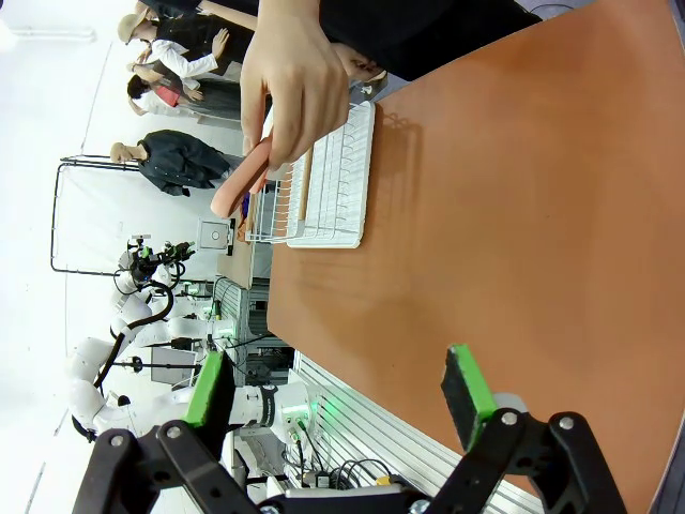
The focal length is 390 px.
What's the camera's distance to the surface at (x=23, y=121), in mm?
Its depth is about 2844 millimetres.
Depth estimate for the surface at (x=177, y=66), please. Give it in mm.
The camera is 1864 millimetres from the surface at (x=177, y=66).
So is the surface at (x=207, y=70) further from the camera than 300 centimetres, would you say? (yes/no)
no
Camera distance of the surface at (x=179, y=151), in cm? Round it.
I'd estimate 286 centimetres.
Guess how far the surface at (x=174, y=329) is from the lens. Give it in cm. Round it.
Around 205 centimetres.
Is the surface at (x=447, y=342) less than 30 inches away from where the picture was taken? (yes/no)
yes
